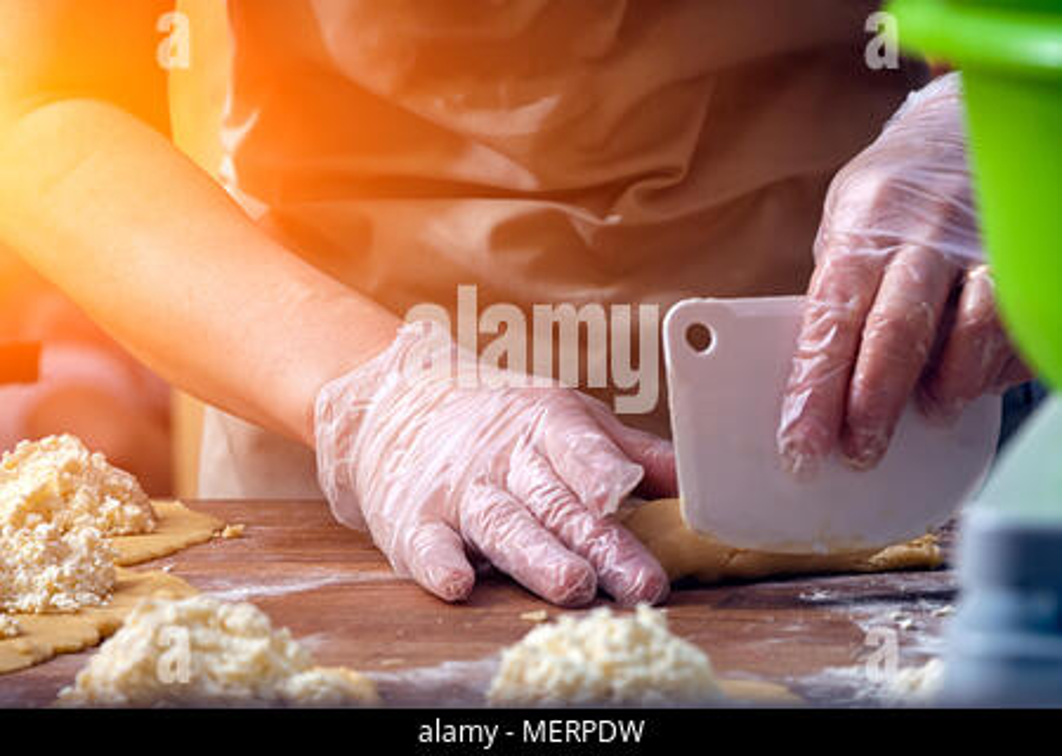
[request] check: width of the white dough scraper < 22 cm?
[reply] yes
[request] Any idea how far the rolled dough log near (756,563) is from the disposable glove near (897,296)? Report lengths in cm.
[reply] 12.2
